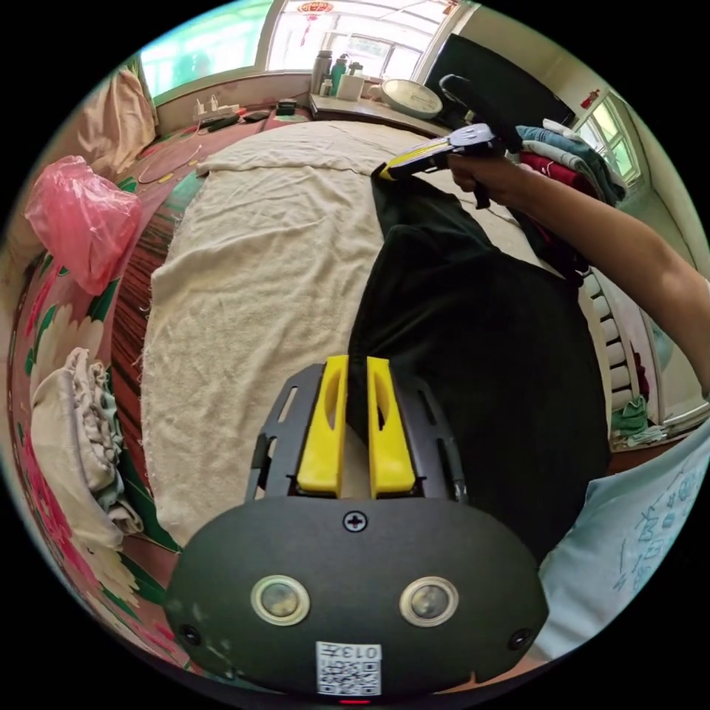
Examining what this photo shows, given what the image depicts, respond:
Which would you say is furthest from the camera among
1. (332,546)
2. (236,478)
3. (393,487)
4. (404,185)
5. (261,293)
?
(404,185)

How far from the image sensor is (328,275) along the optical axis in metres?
0.225

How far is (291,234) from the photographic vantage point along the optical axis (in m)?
0.230

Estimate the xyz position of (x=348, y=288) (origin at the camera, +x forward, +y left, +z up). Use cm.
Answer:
(22.7, 1.1, 8.3)

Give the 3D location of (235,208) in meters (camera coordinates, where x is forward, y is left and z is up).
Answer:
(0.223, 0.178, 0.221)

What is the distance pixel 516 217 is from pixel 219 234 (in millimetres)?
768

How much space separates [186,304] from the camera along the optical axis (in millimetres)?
177

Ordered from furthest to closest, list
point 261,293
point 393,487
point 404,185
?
point 404,185
point 261,293
point 393,487

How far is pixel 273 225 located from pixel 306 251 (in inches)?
2.65

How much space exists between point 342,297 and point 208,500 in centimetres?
24.8

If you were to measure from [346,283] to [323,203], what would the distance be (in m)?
0.155

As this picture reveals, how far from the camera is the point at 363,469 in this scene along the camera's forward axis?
0.593 feet

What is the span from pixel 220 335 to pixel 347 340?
129 mm

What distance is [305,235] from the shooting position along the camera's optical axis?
23.4cm

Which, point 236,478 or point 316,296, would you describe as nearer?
point 236,478

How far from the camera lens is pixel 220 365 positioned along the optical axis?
17.3 cm

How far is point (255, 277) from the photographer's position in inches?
8.02

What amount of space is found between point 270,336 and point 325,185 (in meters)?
0.282

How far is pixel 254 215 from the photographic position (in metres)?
0.227

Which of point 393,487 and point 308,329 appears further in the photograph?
point 308,329

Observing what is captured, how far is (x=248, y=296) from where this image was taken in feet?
0.645

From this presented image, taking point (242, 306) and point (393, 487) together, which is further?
point (242, 306)

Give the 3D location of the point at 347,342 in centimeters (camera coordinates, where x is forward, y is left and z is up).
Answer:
(21.1, 1.1, 1.9)
